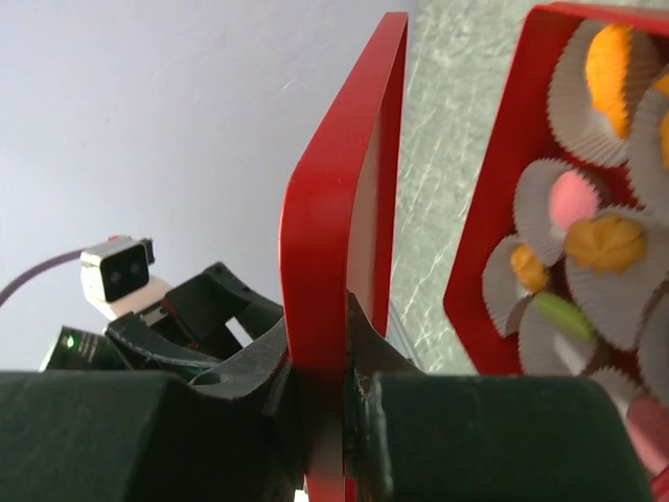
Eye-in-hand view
Please verify whether the lens is less than 70 cm from the spot at pixel 581,359. Reply YES or NO.
YES
Work out whether the spot at pixel 345,335 or the spot at pixel 122,307 is the more distant one. Use a full sentence.
Between the spot at pixel 122,307 and the spot at pixel 345,335, the one that lies farther from the camera is the spot at pixel 122,307.
How far from the camera would you say the spot at pixel 255,111 is? Roughly is fine. Use a full sentence.
The spot at pixel 255,111 has a depth from the camera of 58 cm.
